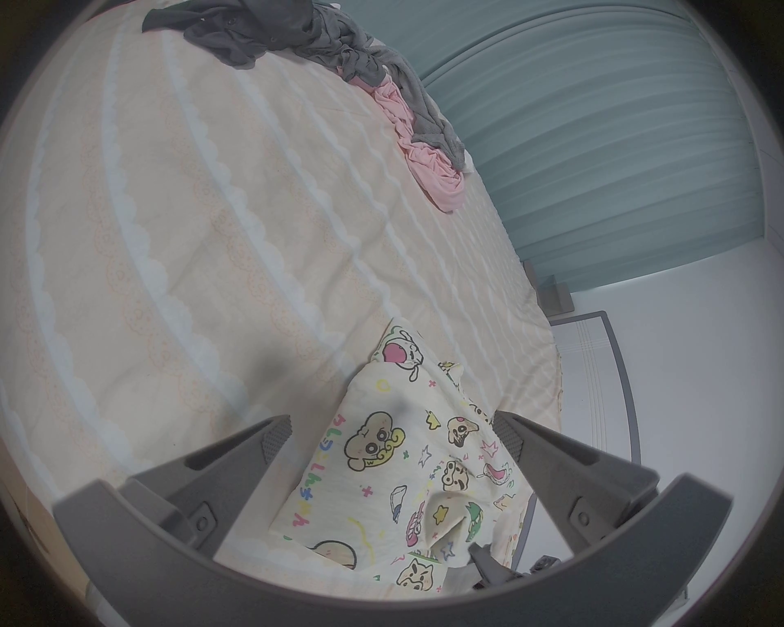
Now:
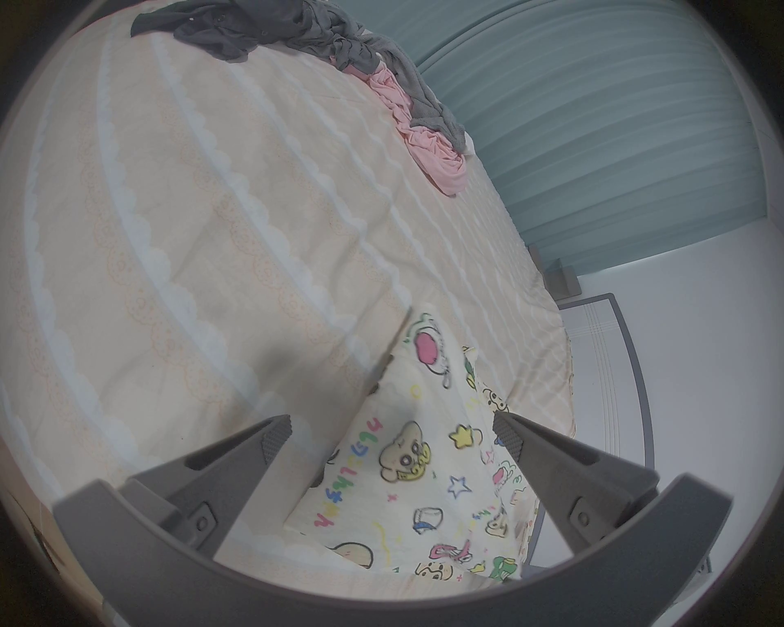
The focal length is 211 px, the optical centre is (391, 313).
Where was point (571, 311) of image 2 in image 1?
[562, 327]
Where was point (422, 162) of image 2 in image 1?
[421, 179]
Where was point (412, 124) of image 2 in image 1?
[413, 139]
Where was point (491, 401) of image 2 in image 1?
[477, 416]
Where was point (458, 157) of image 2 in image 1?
[457, 174]
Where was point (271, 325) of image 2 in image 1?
[262, 340]
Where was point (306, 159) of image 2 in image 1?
[305, 175]
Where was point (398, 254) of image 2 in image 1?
[390, 272]
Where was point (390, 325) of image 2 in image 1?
[378, 343]
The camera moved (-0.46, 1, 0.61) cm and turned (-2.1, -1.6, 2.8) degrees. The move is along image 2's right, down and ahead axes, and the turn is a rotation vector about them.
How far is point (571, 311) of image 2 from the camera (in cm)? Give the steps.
Match in image 1: (562, 327)
Lens distortion: too large to triangulate
Depth by eye ≈ 108.6 cm
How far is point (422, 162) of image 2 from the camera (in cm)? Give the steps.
Match in image 1: (421, 179)
Lens distortion: too large to triangulate
Depth by eye ≈ 32.4 cm
